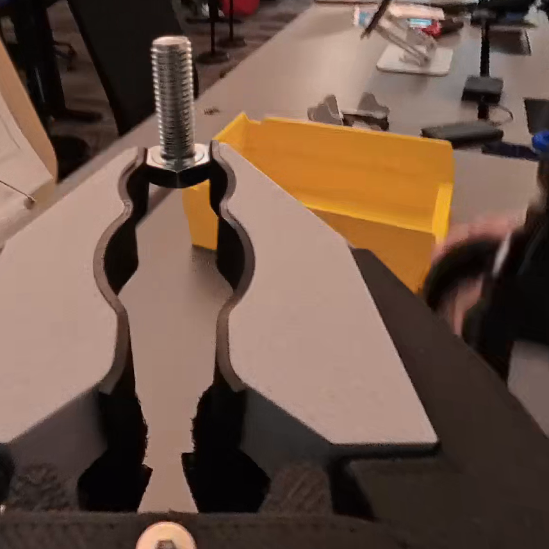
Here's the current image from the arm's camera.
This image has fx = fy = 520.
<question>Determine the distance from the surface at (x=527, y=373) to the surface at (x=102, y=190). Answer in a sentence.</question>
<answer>They're about 0.198 m apart.</answer>
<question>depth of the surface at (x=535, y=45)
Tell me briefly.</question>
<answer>About 1.468 m from the camera.</answer>
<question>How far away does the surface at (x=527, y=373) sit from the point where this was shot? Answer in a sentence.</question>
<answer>That's 0.240 m.</answer>
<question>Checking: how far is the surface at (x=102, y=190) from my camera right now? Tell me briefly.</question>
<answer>0.105 m, roughly.</answer>
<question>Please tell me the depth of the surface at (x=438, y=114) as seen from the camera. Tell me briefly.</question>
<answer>Depth: 1.093 m.</answer>
